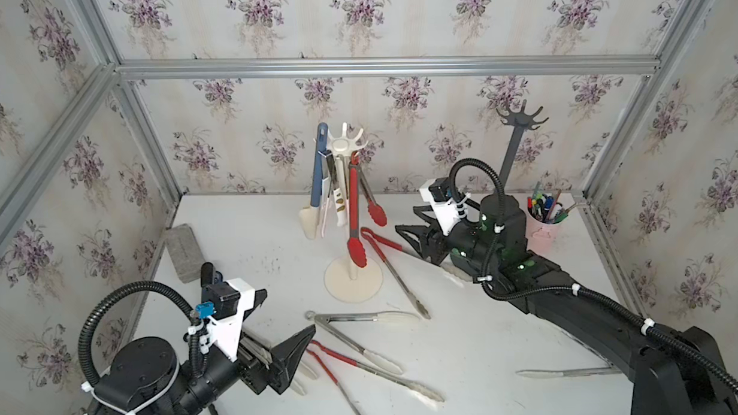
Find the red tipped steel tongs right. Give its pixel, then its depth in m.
(357, 179), 0.764 m
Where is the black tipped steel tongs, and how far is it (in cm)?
(214, 411), 82.6 cm
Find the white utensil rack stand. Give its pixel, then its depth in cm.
(362, 284), 104.3 cm
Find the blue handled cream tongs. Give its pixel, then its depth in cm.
(308, 217), 86.7 cm
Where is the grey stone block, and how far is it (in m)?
(187, 258), 1.051 m
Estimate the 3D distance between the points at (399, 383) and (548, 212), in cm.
54.3
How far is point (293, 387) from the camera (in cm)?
86.6
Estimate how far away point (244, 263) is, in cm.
108.3
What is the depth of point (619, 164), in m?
1.169
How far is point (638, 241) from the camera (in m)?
1.097
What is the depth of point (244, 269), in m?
1.078
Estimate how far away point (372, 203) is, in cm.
85.8
